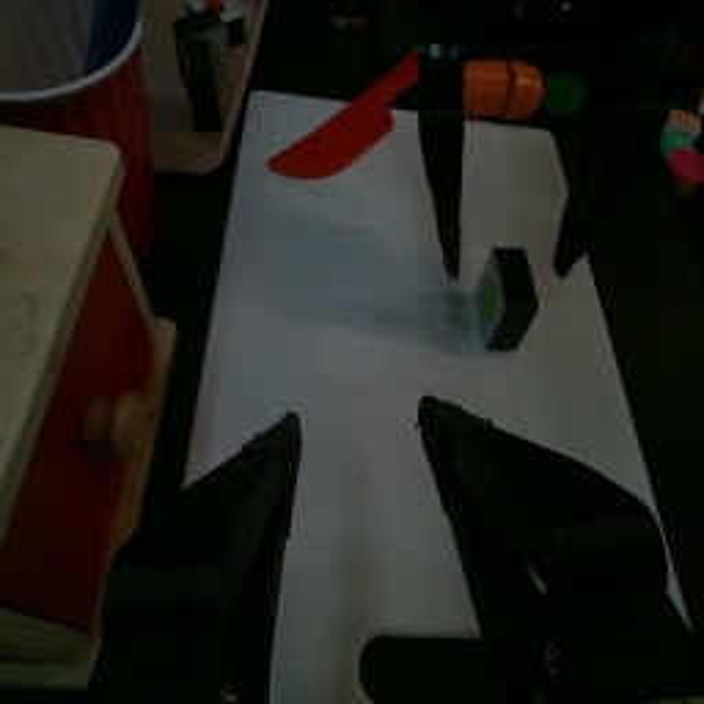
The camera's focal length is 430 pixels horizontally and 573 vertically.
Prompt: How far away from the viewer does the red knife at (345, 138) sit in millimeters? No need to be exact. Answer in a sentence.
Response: The red knife at (345, 138) sits about 331 mm away.

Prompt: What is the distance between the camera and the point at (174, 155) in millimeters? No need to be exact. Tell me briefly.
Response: 302 mm, roughly.

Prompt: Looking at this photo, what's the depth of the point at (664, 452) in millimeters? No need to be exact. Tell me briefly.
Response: Around 255 mm.

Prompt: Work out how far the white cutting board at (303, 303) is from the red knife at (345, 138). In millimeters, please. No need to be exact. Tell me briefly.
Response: approx 121 mm

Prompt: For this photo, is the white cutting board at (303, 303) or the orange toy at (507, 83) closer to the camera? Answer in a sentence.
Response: The white cutting board is nearer the lens.

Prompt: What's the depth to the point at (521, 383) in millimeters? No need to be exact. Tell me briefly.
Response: About 263 mm from the camera.

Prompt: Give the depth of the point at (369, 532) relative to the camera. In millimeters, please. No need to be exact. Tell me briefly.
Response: Maybe 219 mm.

